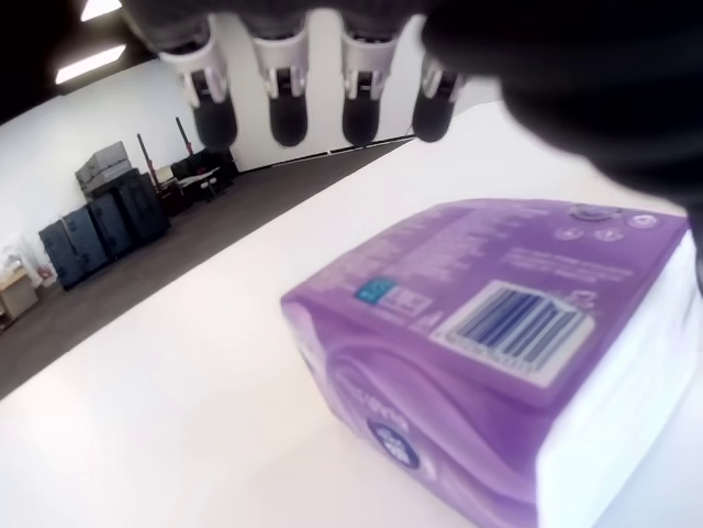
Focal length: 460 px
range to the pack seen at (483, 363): 3.5 inches
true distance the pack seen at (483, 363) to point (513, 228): 2.3 inches
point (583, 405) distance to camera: 2.8 inches
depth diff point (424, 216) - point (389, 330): 2.3 inches
